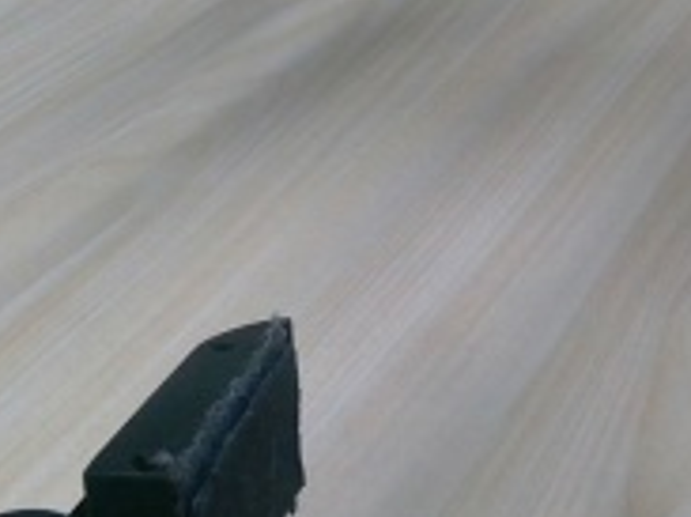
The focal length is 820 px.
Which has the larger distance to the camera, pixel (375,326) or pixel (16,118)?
pixel (16,118)
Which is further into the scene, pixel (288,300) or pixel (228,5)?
pixel (228,5)
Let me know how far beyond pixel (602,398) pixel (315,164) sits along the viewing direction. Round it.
~7 centimetres
